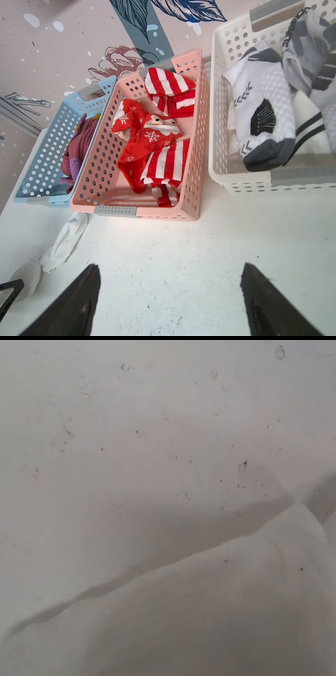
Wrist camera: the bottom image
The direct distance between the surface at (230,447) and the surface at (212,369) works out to 3.2 cm.
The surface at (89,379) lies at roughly 15.9 cm from the camera.
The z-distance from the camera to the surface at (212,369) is 15.3 cm.
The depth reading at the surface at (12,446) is 15.9 cm.
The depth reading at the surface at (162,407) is 15.4 cm.
